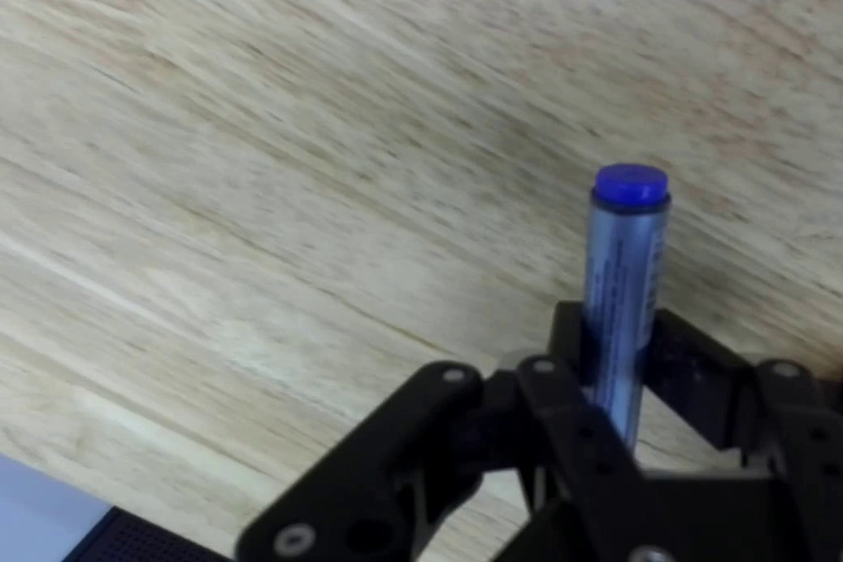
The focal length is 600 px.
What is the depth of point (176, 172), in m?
0.20
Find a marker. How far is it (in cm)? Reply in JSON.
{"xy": [624, 261], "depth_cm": 13.8}
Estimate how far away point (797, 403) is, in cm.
11.2
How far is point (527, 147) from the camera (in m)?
0.18
